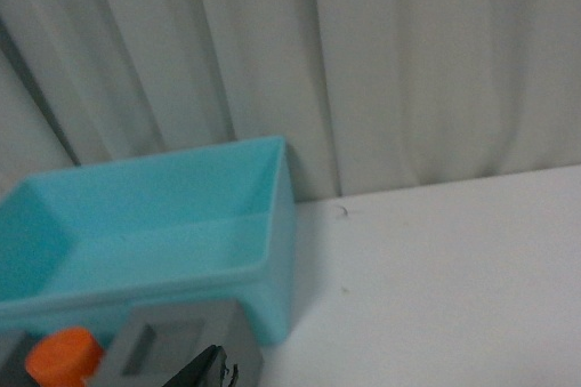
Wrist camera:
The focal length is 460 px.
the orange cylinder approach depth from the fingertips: 16.8 cm
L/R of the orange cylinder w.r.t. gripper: Left
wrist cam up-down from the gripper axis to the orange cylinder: Down 16.8 cm
